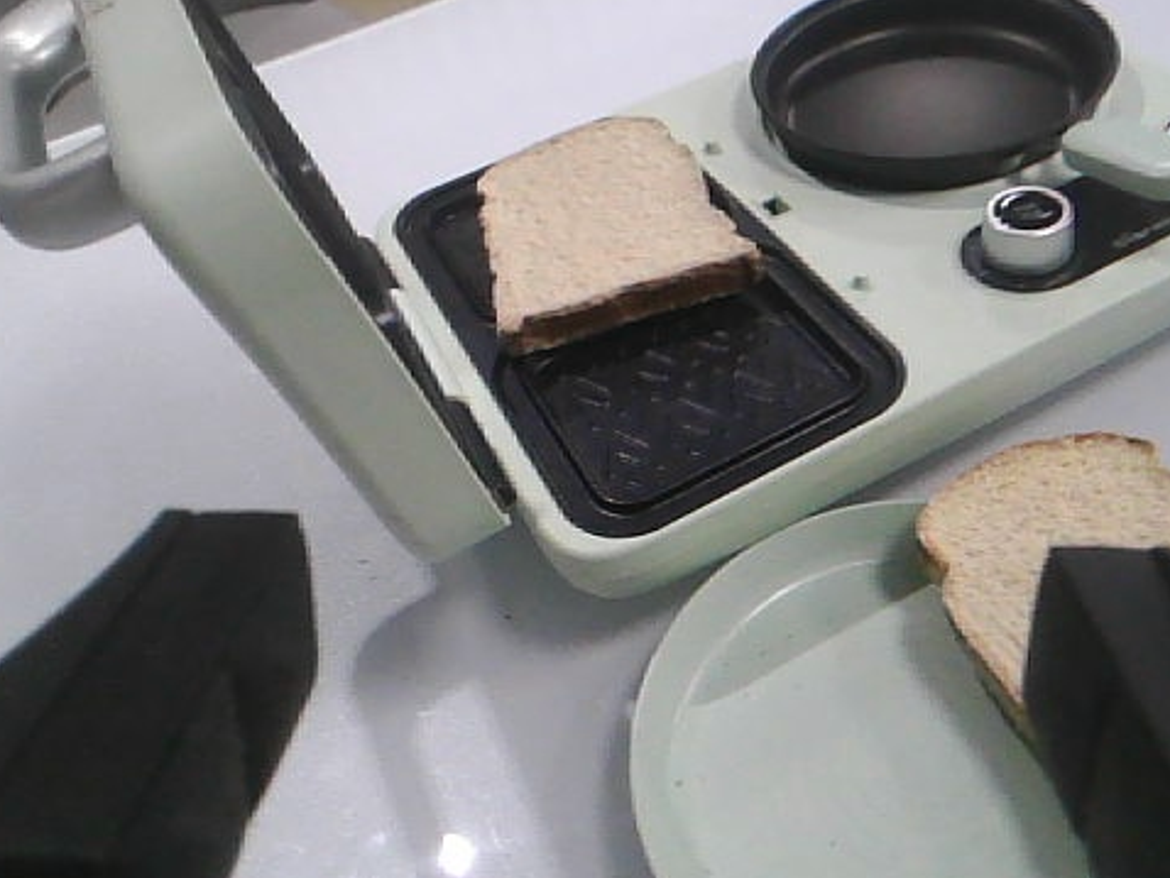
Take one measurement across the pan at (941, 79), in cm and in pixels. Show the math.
Physical size ≈ 15.9 cm
Edge pixels: (755, 94), (1116, 66)
Size in the image = √((1116 − 755)² + (94 − 66)²) = 362 px
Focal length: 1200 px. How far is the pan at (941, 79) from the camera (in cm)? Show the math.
Distance from the camera = focal length × physical size ÷ size in the image = 1200 × 15.9 ÷ 362 = 52.7 cm
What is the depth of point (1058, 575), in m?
0.100
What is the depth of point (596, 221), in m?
0.507
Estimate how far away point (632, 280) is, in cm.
47.0
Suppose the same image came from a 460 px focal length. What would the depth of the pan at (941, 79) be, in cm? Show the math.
Distance from the camera = focal length × physical size ÷ size in the image = 460 × 15.9 ÷ 362 = 20.2 cm
